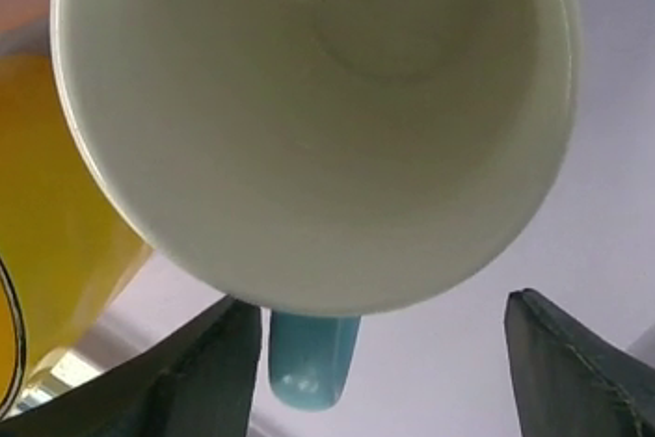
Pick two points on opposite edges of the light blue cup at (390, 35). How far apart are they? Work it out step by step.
True size ≈ 7.9 cm
Edge pixels: (54, 64), (573, 20)
Size in pixels = √((573 - 54)² + (64 - 20)²) = 521 px
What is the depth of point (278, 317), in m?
0.14
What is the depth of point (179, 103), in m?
0.13
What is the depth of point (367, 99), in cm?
18.5
